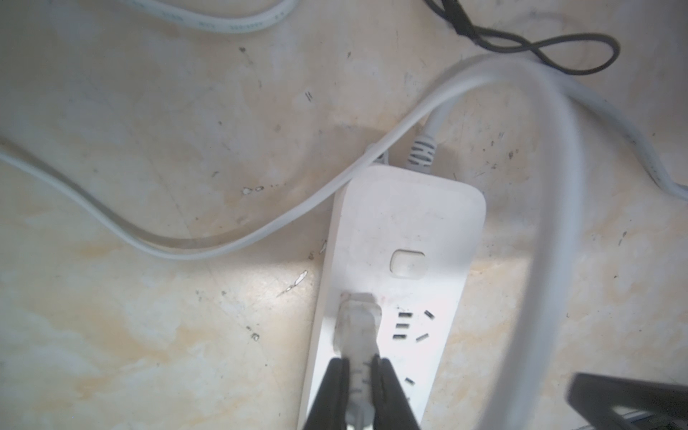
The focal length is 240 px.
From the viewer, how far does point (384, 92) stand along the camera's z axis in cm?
11.5

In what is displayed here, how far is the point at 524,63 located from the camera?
0.12 meters

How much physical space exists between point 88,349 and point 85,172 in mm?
81

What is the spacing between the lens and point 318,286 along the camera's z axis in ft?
0.44

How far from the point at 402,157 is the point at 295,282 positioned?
85 millimetres

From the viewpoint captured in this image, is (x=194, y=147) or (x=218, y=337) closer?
(x=194, y=147)

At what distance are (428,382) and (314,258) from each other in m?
0.09

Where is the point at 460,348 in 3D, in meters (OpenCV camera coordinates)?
(0.081, 0.087, 0.172)

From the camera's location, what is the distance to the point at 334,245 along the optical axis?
102 millimetres

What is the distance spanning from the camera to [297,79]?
0.10 metres

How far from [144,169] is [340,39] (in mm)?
99

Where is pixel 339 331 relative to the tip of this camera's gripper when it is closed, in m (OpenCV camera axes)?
(-0.003, -0.006, 0.007)

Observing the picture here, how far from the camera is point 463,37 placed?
11.6 centimetres

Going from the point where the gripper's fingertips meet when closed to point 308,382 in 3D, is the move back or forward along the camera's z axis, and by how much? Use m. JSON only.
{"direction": "forward", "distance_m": 0.034}

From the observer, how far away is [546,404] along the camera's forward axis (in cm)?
21.7

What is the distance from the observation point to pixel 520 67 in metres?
0.12

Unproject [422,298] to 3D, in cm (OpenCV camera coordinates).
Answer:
(3.5, 3.5, 11.2)

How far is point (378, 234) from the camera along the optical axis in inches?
4.00

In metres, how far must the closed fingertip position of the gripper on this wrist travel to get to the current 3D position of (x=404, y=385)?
0.05

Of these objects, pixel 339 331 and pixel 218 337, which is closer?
pixel 339 331

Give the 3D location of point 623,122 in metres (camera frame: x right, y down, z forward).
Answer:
(0.176, -0.058, 0.153)

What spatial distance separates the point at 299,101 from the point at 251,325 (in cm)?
11.1

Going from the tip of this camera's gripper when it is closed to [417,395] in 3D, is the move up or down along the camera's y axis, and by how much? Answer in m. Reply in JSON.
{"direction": "down", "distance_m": 0.038}

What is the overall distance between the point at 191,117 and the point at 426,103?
10.7 centimetres
